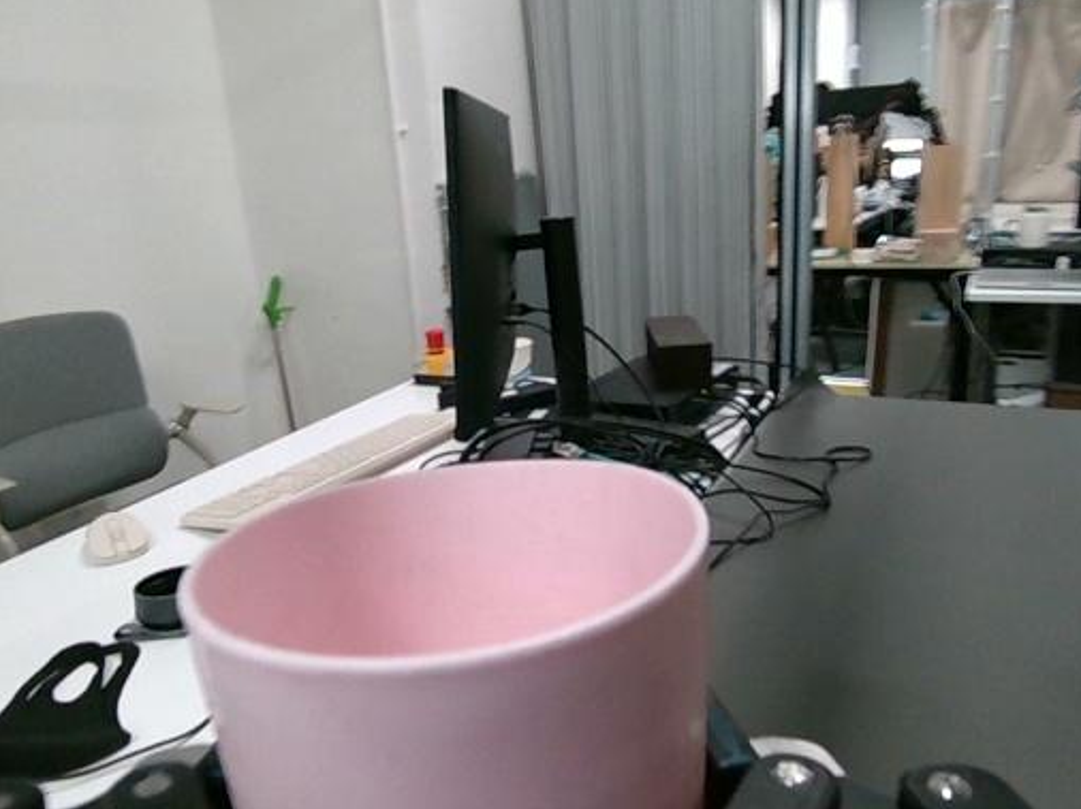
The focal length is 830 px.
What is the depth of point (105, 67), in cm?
213.6
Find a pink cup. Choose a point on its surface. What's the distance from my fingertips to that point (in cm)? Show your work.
Where the fingertips would meet: pixel (499, 722), depth ≈ 16.4 cm
Pink cup: pixel (447, 677), depth ≈ 8.6 cm
Ahead = object depth − fingertip depth = 8.6 − 16.4 = -7.8 cm
Right of the fingertips ≈ -0.1 cm
Down from the fingertips ≈ -3.4 cm
Total distance = √(ahead² + right² + down²) = √((-7.8)² + (-0.1)² + (-3.4)²) = 8.5 cm
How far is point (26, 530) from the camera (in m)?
1.855
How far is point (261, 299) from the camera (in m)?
2.660
